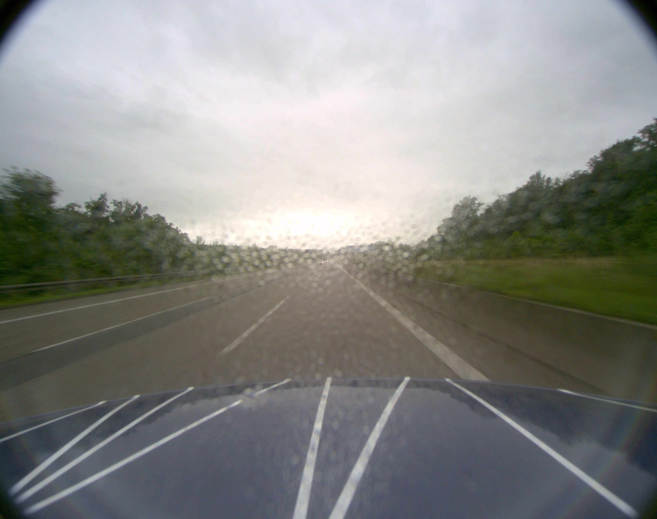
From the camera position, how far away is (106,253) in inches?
743

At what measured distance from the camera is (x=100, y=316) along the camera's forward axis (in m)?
7.61

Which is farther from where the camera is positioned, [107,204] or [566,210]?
[107,204]

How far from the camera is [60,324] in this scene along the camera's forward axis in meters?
6.73

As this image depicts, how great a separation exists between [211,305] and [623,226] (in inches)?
1672

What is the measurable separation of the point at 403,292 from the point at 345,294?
2.62 m

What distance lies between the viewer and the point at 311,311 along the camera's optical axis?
757cm

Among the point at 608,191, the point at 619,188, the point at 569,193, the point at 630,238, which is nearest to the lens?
the point at 630,238

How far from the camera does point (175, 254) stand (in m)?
23.2

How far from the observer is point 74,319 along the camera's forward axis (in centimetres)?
721

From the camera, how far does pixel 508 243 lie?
44730 mm

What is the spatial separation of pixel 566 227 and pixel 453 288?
182ft

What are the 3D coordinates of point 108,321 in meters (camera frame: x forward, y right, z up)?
(6.90, -6.63, -1.77)

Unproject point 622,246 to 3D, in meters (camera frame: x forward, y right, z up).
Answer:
(25.77, 32.69, 1.72)

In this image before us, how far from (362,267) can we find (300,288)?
1090cm

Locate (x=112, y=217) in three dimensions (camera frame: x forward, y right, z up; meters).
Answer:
(59.29, -55.73, 11.39)

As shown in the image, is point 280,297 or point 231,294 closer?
point 280,297

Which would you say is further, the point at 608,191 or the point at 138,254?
the point at 608,191

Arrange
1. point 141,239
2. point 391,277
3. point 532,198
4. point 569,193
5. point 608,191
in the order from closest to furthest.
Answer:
point 391,277
point 141,239
point 608,191
point 569,193
point 532,198

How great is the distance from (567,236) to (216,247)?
54751 millimetres

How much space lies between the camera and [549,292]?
12.3 feet

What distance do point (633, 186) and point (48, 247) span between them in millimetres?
60609

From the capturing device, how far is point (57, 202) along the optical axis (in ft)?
45.3
